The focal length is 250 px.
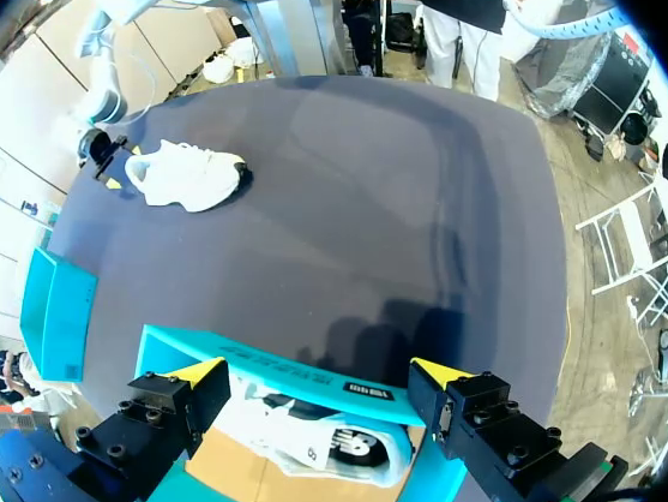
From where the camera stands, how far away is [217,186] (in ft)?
1.313

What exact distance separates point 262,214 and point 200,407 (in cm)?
37.5

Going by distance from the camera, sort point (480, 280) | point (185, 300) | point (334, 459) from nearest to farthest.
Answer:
point (334, 459) < point (480, 280) < point (185, 300)

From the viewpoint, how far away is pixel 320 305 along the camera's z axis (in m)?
0.353

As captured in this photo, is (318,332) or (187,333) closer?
(187,333)

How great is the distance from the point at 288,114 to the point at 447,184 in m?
0.365

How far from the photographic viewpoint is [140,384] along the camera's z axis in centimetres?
5.5

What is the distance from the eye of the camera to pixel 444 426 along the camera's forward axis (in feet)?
0.233

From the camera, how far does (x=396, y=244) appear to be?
0.371m

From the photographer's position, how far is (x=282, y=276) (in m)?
0.375

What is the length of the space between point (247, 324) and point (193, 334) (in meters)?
0.092

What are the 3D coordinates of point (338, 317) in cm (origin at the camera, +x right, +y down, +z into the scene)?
(0.7, 9.2, 34.4)

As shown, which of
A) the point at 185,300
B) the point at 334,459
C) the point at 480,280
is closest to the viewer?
the point at 334,459

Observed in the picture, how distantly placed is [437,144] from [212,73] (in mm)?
2498

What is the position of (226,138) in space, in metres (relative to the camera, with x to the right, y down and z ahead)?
(-0.243, -0.262, 0.505)

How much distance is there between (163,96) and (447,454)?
3102 mm

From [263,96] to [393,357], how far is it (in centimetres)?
64.0

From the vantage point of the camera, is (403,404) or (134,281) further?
(134,281)

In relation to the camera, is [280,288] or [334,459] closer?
[334,459]

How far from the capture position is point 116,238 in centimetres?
46.4

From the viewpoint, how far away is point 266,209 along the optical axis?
420 mm

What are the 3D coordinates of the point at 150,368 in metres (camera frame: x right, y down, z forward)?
(-0.223, 0.140, 0.225)

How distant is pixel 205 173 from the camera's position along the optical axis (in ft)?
1.281
